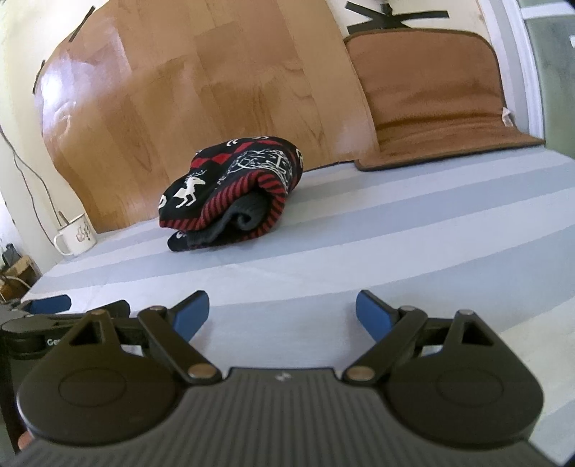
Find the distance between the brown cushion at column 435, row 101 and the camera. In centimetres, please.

39.3

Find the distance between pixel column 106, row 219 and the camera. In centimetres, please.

54.8

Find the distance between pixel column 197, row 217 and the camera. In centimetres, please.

27.3

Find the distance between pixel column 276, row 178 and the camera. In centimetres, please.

25.5

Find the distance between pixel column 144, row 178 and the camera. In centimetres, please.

50.2

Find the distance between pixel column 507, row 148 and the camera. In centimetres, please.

33.2

